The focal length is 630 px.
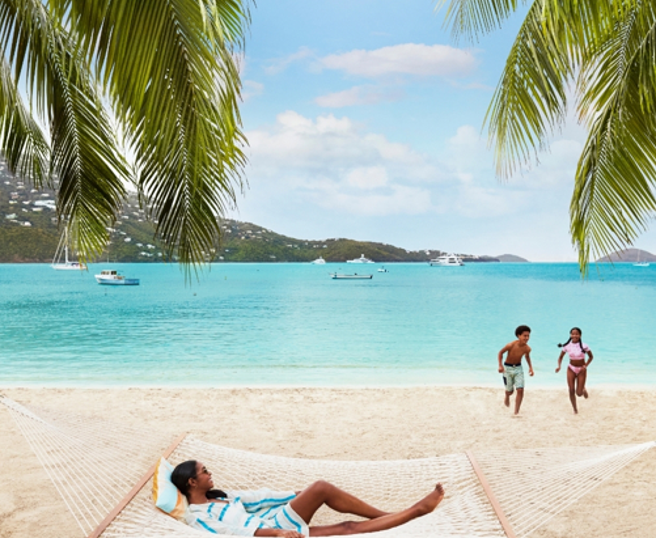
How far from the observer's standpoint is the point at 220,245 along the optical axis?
2265 millimetres

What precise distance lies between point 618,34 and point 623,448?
6.36 feet

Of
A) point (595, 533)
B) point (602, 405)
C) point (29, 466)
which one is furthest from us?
point (602, 405)

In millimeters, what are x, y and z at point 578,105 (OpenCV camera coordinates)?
(1221, -793, 3180)

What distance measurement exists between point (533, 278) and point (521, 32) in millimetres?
59386

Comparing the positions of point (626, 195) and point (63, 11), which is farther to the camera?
point (626, 195)

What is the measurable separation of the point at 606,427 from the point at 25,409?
4.18m

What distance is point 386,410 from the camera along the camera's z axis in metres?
5.46

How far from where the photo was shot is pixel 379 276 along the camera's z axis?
187ft

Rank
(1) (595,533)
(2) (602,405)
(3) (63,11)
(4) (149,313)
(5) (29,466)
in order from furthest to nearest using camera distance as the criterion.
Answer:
(4) (149,313), (2) (602,405), (5) (29,466), (1) (595,533), (3) (63,11)

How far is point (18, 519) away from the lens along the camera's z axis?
10.1ft

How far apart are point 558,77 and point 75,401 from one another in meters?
4.94

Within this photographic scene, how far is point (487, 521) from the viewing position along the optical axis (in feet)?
6.74

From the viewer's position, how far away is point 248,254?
74.7 meters

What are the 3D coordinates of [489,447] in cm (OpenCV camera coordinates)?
(113, 126, 441)

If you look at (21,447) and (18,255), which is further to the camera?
(18,255)

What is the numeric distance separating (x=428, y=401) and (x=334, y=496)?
3.62 meters

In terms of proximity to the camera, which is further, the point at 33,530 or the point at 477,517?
the point at 33,530

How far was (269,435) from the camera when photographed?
15.5ft

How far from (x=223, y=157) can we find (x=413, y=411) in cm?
399

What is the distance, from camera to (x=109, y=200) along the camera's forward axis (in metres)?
3.21

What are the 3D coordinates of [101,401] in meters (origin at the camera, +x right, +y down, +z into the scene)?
(-2.14, 1.25, 5.88)

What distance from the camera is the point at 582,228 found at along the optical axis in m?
3.18
